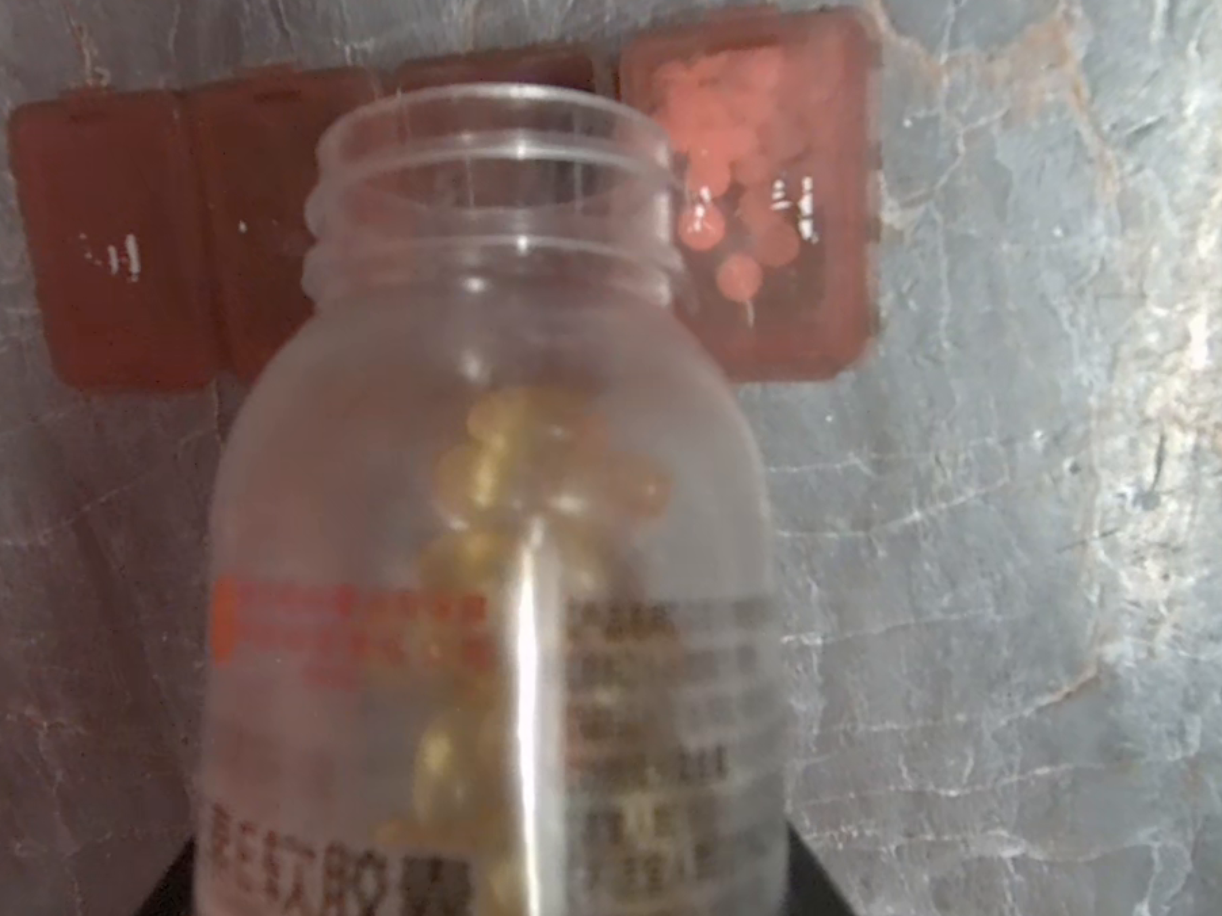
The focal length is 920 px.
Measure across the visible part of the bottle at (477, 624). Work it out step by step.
Actual size ≈ 4.4 cm
Edges: (209, 624), (771, 624)
Size in pixels = 771 − 209 = 562 px
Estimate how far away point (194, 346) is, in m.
0.130
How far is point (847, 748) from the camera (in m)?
0.146
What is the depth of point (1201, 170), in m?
0.114
